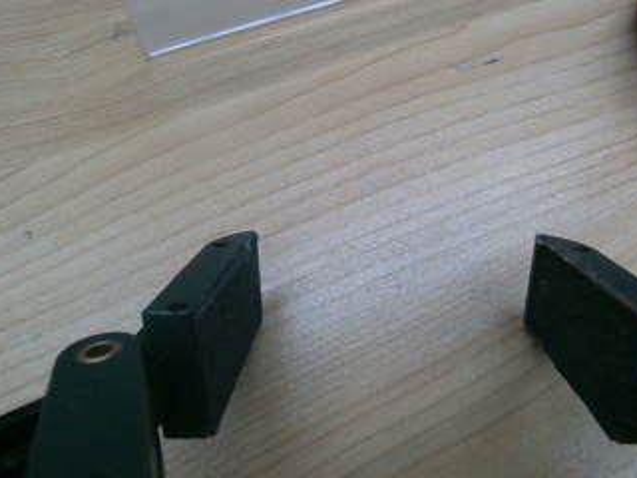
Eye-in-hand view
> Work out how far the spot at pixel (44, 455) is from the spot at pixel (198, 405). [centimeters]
Estimated: 2.6 cm.
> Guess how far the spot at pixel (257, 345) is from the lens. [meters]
Somewhere near 0.137 m.
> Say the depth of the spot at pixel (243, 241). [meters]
I'd estimate 0.097 m.
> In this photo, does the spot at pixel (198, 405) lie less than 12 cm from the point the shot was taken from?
Yes
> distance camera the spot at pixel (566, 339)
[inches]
The depth is 3.6 in.
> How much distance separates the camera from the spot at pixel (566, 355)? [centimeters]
I'd say 9.2 cm.
